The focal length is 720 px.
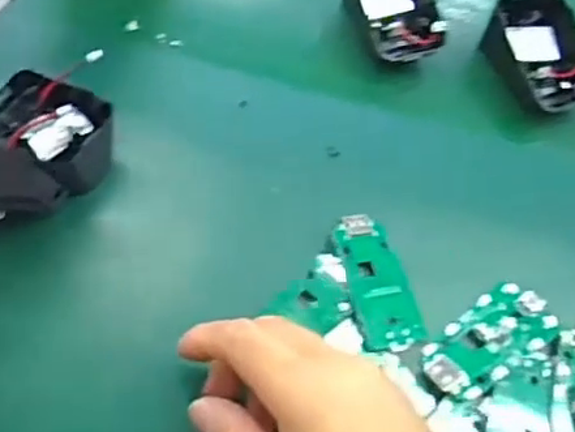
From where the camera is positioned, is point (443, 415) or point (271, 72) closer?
point (443, 415)

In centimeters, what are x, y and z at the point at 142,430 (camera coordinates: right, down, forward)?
(-7.0, 10.1, 35.4)

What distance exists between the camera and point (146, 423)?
35.6 centimetres

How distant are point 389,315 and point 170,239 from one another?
14.6 cm

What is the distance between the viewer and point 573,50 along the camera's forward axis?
416 millimetres

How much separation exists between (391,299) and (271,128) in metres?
0.14

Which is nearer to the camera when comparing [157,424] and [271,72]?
[157,424]

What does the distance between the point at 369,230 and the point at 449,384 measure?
0.247 ft

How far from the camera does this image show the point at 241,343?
0.28 meters

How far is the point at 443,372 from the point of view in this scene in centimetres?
34.1

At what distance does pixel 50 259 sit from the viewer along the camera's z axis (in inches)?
14.14

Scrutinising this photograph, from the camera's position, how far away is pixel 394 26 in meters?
0.42

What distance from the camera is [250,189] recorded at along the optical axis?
44.2cm

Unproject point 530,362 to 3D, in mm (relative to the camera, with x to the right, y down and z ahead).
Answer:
(104, 62, 347)

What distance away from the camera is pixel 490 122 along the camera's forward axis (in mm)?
436

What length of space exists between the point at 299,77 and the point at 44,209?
178 mm

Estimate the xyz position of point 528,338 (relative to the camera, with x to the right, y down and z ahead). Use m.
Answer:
(0.105, 0.052, 0.350)

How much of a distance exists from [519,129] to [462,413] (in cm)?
17.7

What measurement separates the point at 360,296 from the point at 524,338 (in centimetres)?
7.3

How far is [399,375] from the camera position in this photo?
13.31 inches
